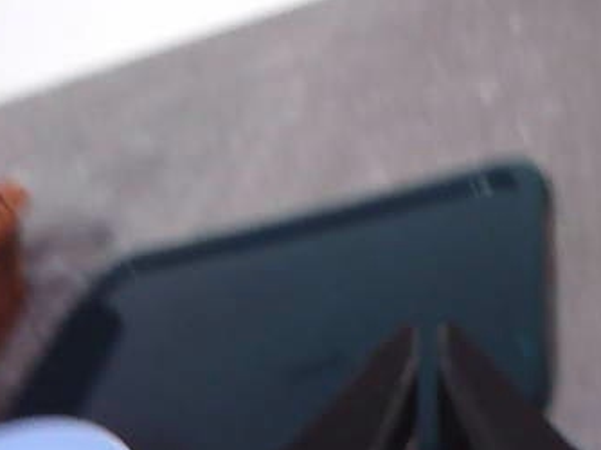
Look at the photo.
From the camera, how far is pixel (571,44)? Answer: Estimated at 19.0 in.
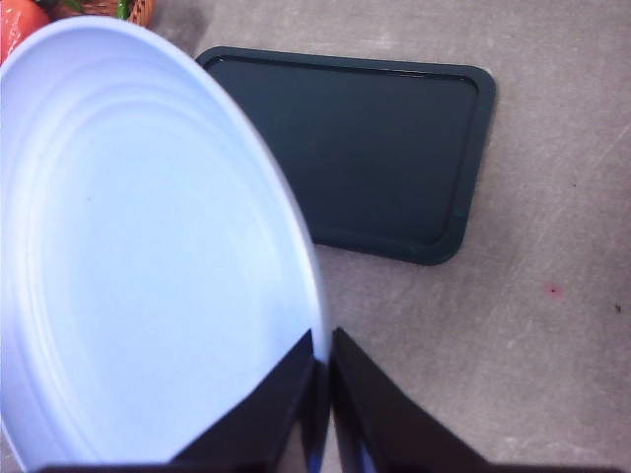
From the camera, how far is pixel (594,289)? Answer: Estimated at 11.1 in.
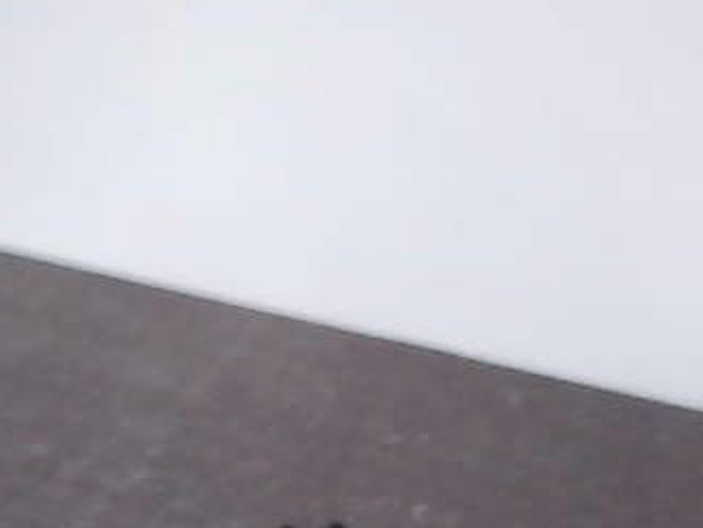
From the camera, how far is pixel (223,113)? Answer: Estimated at 29.3 in.
